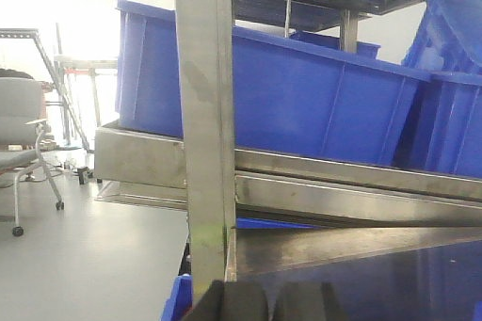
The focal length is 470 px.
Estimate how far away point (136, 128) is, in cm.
66.2
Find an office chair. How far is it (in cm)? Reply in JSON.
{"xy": [4, 123], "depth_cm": 271.0}
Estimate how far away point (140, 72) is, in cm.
64.6
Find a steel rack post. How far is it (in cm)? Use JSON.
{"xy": [204, 141], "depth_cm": 57.9}
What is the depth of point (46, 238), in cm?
245.4
